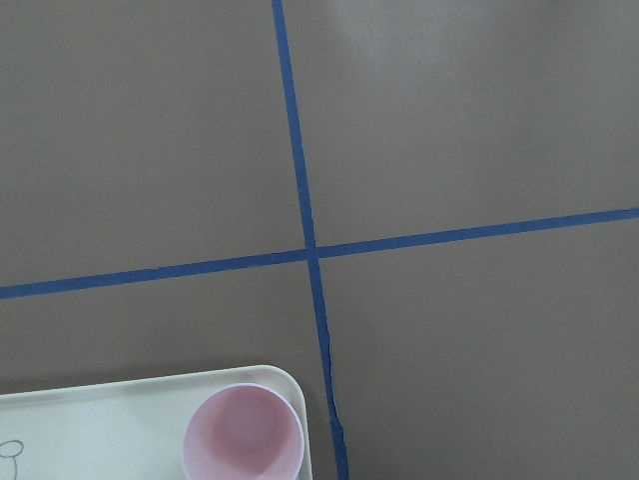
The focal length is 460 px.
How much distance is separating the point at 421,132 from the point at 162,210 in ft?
0.808

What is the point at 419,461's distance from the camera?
37.7cm

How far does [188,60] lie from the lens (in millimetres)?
431

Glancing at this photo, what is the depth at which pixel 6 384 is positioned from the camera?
362 millimetres

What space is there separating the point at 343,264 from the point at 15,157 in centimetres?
29.8

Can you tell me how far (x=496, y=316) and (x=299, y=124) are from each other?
0.246 metres

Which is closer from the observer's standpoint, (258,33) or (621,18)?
(258,33)

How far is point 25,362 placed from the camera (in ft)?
1.204

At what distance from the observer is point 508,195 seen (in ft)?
1.414

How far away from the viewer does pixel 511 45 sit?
1.521ft

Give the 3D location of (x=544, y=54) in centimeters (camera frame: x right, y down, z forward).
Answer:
(22.5, -18.9, 46.5)

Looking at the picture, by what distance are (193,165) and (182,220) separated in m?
0.051

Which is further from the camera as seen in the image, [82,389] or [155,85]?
[155,85]

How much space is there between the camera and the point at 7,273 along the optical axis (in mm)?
379

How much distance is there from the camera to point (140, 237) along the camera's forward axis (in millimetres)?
394

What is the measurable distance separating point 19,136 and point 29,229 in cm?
8.5

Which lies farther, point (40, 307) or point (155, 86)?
point (155, 86)

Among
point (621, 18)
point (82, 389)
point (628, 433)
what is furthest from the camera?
point (621, 18)

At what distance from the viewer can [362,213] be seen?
0.416 m

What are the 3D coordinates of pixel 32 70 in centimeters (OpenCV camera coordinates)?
(-25.9, -15.5, 41.6)

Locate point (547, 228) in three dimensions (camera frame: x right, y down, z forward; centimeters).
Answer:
(21.0, -1.3, 42.8)

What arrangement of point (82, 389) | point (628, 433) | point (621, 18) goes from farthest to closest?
point (621, 18) > point (628, 433) > point (82, 389)

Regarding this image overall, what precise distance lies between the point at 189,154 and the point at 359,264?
0.180m
